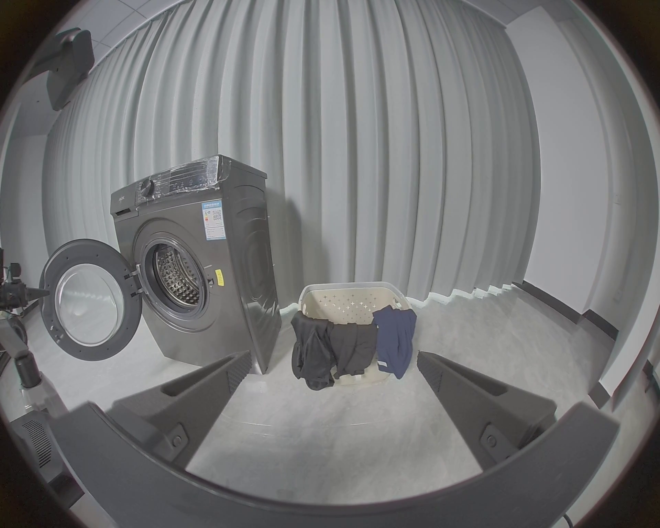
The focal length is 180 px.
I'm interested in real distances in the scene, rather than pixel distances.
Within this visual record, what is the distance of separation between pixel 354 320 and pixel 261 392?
20.35 inches

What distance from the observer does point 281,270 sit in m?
1.077

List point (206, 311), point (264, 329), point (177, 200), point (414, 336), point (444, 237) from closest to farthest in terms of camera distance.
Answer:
point (177, 200), point (206, 311), point (264, 329), point (414, 336), point (444, 237)

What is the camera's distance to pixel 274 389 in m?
0.618

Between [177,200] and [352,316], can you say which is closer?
[177,200]

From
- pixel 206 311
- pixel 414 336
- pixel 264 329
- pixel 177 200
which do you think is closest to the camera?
pixel 177 200

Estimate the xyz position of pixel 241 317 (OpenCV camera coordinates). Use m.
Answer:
(-0.304, 0.186, 0.557)

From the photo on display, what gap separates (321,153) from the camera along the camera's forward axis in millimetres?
923

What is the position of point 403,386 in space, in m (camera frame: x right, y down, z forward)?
(0.296, 0.508, 0.614)

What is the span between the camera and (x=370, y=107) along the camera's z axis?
775mm

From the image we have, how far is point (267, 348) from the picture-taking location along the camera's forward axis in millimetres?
748

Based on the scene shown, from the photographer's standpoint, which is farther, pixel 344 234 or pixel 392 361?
pixel 344 234

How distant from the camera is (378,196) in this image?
947mm

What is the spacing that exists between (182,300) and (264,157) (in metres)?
0.811

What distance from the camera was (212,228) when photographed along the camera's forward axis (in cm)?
45.3

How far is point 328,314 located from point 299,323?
0.289 m

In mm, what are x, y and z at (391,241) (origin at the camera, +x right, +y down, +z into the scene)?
(382, -141, 1089)

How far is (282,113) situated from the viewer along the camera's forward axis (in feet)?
2.693

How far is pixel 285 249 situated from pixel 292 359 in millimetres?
675

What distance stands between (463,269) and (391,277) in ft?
2.069

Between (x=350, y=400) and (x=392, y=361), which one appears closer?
(x=392, y=361)

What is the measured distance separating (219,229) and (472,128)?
5.058 ft

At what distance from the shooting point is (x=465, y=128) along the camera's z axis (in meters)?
0.796
